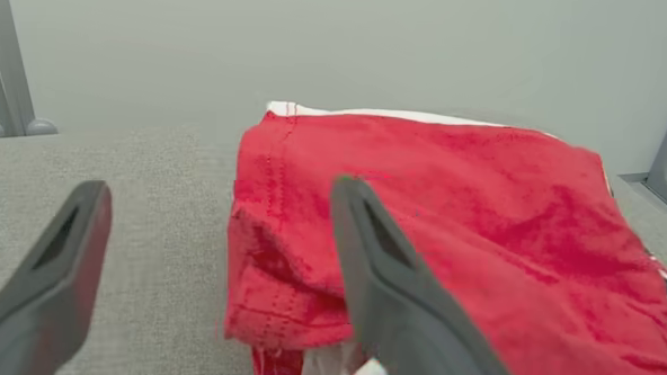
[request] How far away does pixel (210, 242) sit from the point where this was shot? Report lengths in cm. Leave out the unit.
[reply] 31
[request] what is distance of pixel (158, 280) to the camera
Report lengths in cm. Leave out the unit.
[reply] 28
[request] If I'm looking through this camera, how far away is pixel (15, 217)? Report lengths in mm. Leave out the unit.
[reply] 302
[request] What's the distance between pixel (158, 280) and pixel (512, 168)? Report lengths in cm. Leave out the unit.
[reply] 17
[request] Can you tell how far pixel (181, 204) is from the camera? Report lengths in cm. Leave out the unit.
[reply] 33
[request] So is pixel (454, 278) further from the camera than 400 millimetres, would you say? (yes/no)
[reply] No.
